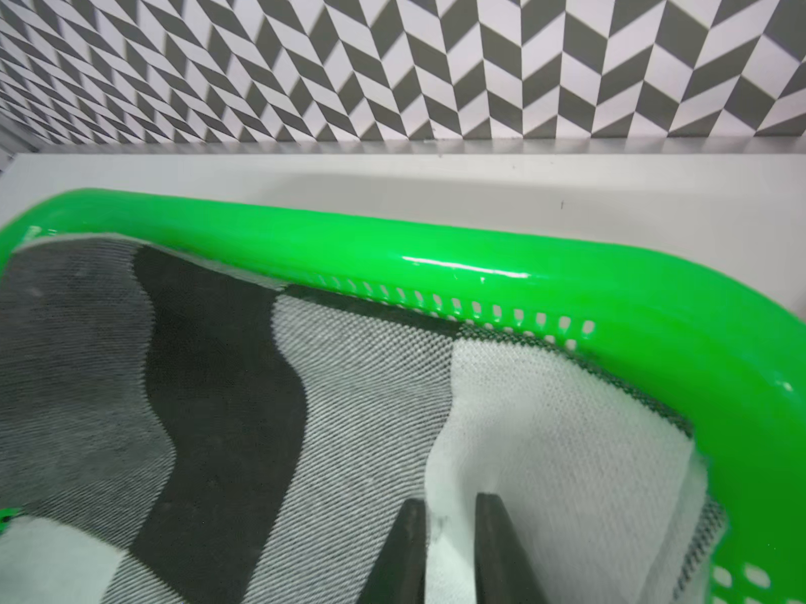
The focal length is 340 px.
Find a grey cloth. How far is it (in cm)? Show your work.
Location: (72, 454)
Opposite edges: (63, 521), (93, 239)
Apparent size = √((93 − 63)² + (521 − 239)²) = 284 px
Real size ≈ 12.0 cm
Distance = focal length × real size ÷ apparent size = 340 × 12.0 ÷ 284 = 14.4 cm
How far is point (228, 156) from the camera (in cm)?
33.6
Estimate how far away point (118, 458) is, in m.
0.16
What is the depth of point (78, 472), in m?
0.16
